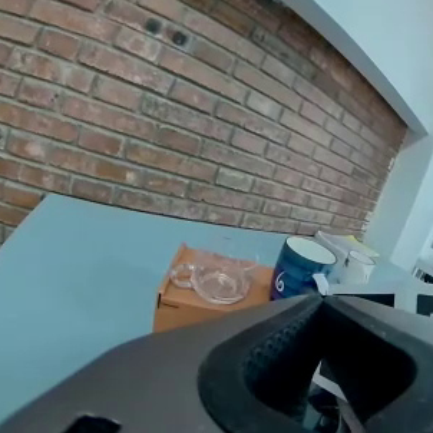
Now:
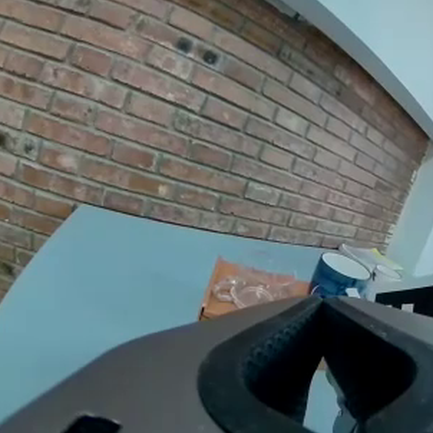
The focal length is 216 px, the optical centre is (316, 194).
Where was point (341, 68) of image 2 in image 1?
[317, 51]
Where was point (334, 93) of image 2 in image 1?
[309, 77]
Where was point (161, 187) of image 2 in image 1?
[128, 173]
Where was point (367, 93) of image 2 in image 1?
[344, 78]
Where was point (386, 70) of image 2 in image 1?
[362, 55]
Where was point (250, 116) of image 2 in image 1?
[220, 100]
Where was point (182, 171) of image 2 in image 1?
[150, 156]
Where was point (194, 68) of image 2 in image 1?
[162, 49]
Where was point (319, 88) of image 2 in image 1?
[293, 71]
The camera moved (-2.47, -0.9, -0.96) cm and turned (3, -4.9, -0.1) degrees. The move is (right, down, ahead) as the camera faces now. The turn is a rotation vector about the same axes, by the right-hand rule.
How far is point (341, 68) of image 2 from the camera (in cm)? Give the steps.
In image 1: (317, 51)
Lens distortion: too large to triangulate
Depth ≈ 66.3 cm
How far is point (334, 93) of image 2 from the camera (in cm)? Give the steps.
In image 1: (309, 77)
Lens distortion: too large to triangulate
Depth ≈ 67.9 cm
